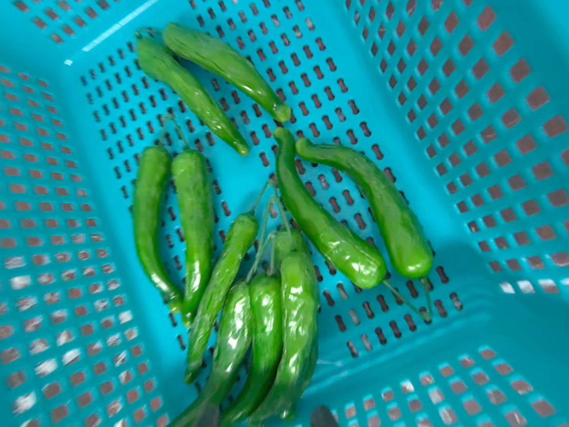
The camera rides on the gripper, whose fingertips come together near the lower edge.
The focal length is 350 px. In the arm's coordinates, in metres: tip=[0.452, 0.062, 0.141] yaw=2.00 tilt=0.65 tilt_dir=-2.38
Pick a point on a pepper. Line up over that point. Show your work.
Pepper: at (200, 48)
Spot straight below the gripper: (304, 358)
Error right in the picture ≈ -0.062 m
Error up in the picture ≈ 0.167 m
Picture right, in the arm's axes = (cos(yaw), sin(yaw)) = (cos(2.00), sin(2.00)) = (-0.416, 0.909)
Picture up, in the arm's axes = (-sin(yaw), cos(yaw)) = (-0.909, -0.416)
Move = error right × picture right + error up × picture up = -0.062 × (-0.416, 0.909) + 0.167 × (-0.909, -0.416) = (-0.126, -0.126) m
Goal = tip + move = (0.452, 0.062) + (-0.126, -0.126) = (0.326, -0.064) m
Length of the move = √((-0.126)² + (-0.126)²) = 0.178 m
Lined up to begin with (within 0.02 m)? 0.178 ≥ 0.02, so no
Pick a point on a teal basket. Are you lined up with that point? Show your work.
Teal basket: at (566, 412)
Spot straight below the gripper: (304, 358)
Error right in the picture ≈ 0.098 m
Error up in the picture ≈ -0.006 m
Picture right, in the arm's axes = (cos(yaw), sin(yaw)) = (cos(2.00), sin(2.00)) = (-0.416, 0.909)
Picture up, in the arm's axes = (-sin(yaw), cos(yaw)) = (-0.909, -0.416)
Move = error right × picture right + error up × picture up = 0.098 × (-0.416, 0.909) + (-0.006) × (-0.909, -0.416) = (-0.035, 0.092) m
Goal = tip + move = (0.452, 0.062) + (-0.035, 0.092) = (0.417, 0.154) m
Length of the move = √((-0.035)² + 0.092²) = 0.098 m
Lined up (within 0.02 m)? 0.098 ≥ 0.02, so no
